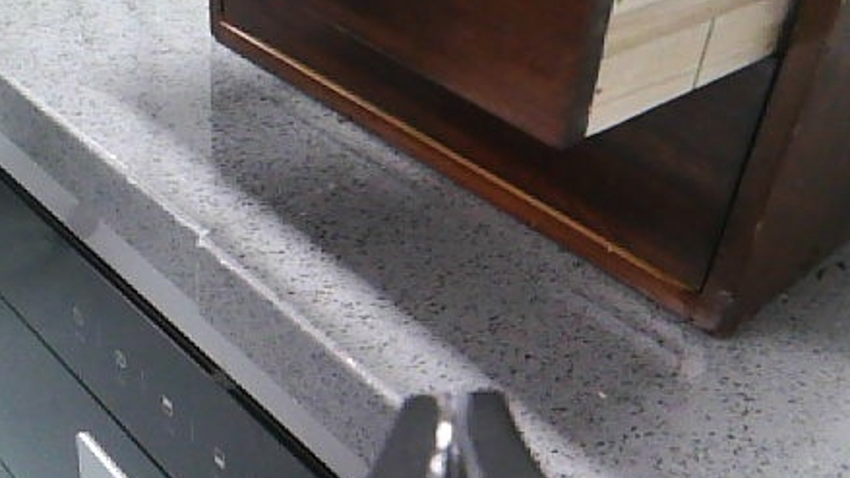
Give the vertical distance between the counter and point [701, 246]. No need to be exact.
35mm
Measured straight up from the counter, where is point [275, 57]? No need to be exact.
18mm
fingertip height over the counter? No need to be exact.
139mm
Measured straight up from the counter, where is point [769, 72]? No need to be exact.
108mm
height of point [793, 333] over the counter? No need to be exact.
0mm
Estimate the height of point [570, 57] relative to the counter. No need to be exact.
135mm
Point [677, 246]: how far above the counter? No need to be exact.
29mm
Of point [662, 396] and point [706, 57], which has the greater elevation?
Point [706, 57]
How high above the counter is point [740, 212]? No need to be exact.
56mm
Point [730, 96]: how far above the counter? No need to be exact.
96mm
